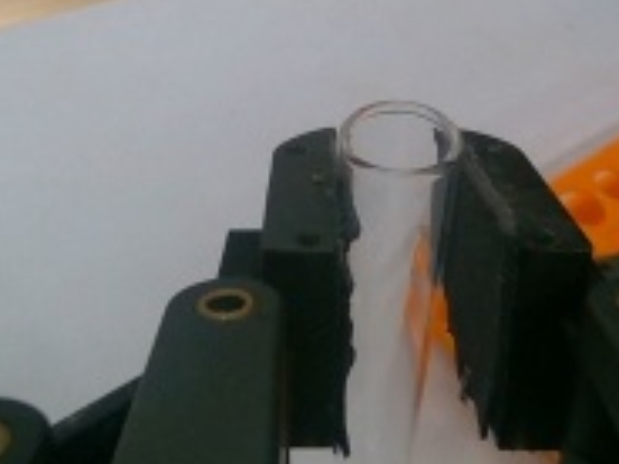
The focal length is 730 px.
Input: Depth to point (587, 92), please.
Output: ~15.9in
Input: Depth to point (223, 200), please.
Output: ~12.5in
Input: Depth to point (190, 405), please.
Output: ~2.4in
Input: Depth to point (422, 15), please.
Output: ~17.3in
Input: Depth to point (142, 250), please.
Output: ~11.6in
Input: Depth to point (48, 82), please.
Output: ~14.1in
